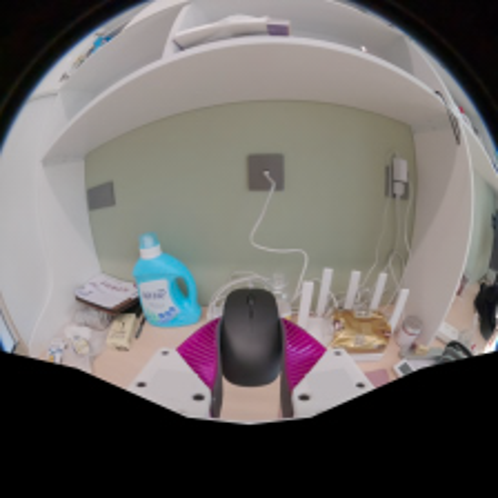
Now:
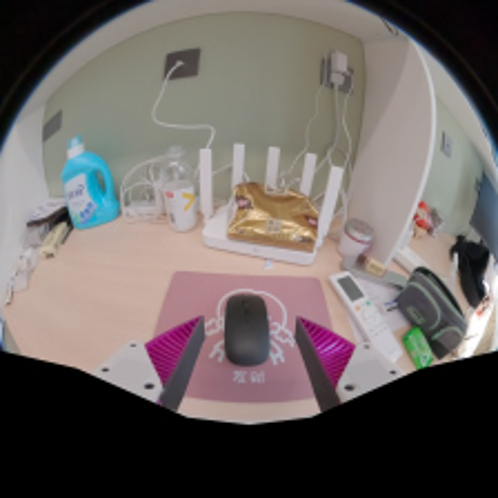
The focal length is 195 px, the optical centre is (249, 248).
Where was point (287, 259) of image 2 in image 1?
[366, 359]
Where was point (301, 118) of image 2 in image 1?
[370, 233]
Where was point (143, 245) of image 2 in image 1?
hidden
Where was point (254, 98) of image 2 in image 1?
[334, 218]
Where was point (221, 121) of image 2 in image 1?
[306, 240]
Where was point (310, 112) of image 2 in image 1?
[377, 226]
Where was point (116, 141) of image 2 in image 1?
[196, 245]
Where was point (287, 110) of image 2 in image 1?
[360, 227]
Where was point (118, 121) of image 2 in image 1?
[197, 224]
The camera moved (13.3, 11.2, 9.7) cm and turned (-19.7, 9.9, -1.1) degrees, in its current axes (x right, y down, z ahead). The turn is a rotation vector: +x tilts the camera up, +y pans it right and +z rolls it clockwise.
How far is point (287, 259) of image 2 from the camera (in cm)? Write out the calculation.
Match in image 1: (366, 359)
Lens distortion: too large to triangulate
Estimated depth ≈ 35.5 cm
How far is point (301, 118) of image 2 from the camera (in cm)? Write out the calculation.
Match in image 1: (370, 233)
Lens distortion: too large to triangulate
Estimated depth ≈ 38.0 cm
